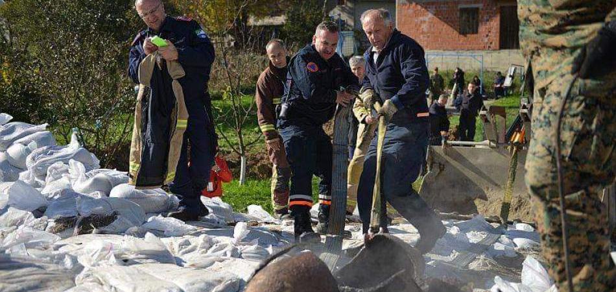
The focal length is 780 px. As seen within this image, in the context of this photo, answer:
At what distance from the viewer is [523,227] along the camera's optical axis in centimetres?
656

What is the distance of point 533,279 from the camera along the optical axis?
457 centimetres

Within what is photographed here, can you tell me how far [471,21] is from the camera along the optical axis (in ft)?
127

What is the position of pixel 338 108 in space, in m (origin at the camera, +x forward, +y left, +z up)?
(5.84, -0.23, 0.28)

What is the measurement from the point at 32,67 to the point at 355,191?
233 inches

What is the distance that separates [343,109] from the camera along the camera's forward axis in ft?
19.1

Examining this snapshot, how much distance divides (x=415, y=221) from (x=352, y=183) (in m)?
2.08

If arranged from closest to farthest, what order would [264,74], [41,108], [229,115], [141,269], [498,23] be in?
1. [141,269]
2. [264,74]
3. [41,108]
4. [229,115]
5. [498,23]

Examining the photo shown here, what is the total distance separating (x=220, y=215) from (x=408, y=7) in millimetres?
34122

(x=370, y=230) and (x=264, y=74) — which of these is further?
(x=264, y=74)

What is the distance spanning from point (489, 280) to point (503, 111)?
13.2 ft

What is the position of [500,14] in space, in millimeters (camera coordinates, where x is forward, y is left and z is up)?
(37656, -9338, 6356)

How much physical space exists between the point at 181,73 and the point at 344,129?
4.46 ft

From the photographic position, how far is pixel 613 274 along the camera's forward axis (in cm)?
316

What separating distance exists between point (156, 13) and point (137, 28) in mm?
10934

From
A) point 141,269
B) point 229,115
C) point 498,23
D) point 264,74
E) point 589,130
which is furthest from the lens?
point 498,23

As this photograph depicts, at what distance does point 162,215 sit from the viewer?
643 cm

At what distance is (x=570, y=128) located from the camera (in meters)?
3.11

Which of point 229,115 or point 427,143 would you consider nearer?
point 427,143

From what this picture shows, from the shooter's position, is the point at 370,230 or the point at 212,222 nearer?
the point at 370,230

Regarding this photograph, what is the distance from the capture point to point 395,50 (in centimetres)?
558

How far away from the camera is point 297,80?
5.86 m

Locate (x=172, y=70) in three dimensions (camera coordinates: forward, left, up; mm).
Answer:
(6047, 1056, 587)
